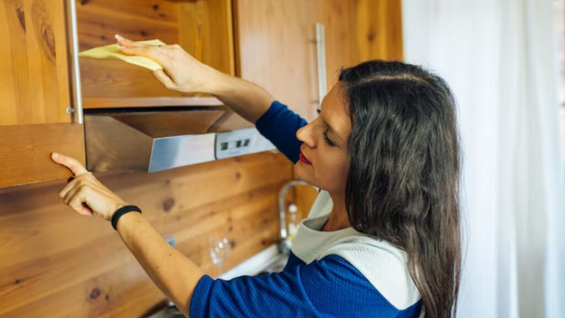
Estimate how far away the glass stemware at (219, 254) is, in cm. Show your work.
Opposite edges: (220, 236), (219, 277)
Physical size ≈ 14.9 cm
Apparent size = √((220 − 219)² + (277 − 236)²) = 41 px
Focal length ≈ 460 px
Distance = focal length × physical size / apparent size = 460 × 14.9 / 41 = 167.2 cm
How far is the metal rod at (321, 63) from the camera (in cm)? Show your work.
Opposite edges: (317, 23), (321, 104)
Physical size ≈ 32.0 cm
Apparent size = √((321 − 317)² + (104 − 23)²) = 81 px
Distance = focal length × physical size / apparent size = 460 × 32.0 / 81 = 181.7 cm
